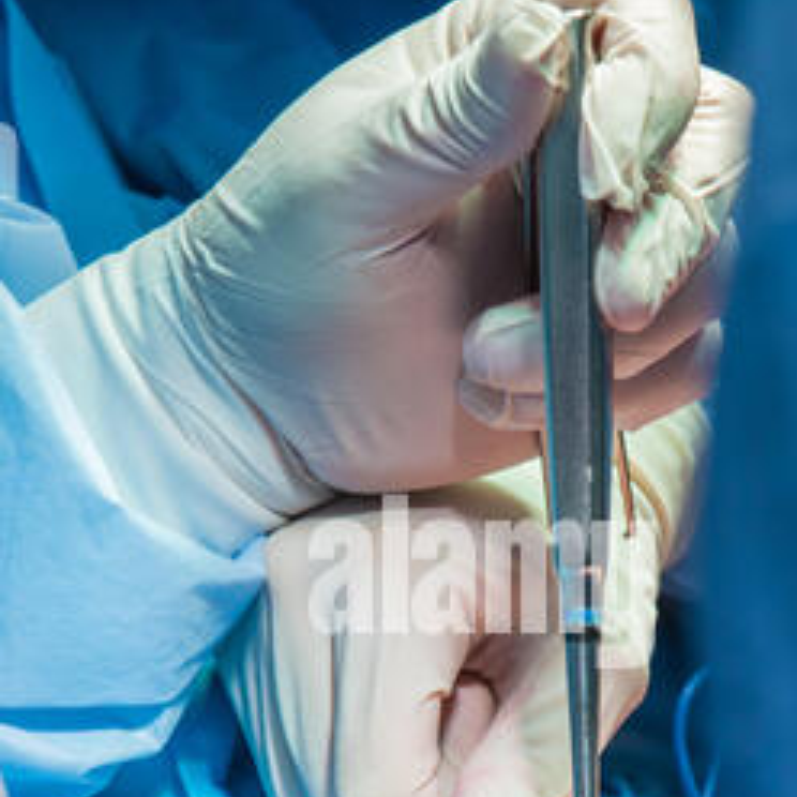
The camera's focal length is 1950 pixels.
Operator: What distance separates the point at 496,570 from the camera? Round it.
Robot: 55 cm
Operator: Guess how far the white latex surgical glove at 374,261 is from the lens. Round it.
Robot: 50 cm
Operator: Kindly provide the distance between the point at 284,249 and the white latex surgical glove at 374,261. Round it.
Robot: 3 cm
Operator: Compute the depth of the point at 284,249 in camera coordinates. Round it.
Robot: 51 cm
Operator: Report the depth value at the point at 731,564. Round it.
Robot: 35 cm
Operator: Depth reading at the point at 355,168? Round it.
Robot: 49 cm
